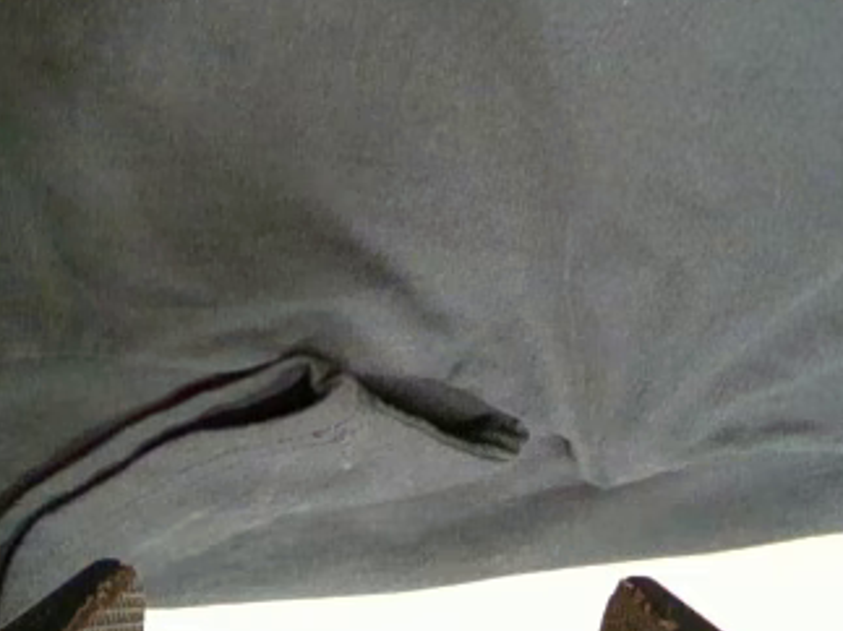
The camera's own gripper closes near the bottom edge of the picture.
**Question:** How far is it, along the gripper's heading, from the fingertips to the black fabric at [275, 215]?
**Answer:** 11.5 cm

**Question:** Camera view: the black fabric at [275, 215] left or right of the gripper?
**Answer:** left

**Question:** How much do I need to move up or down, in my own frame, to center the gripper on the black fabric at [275, 215]?
**Answer:** 0.5 cm up

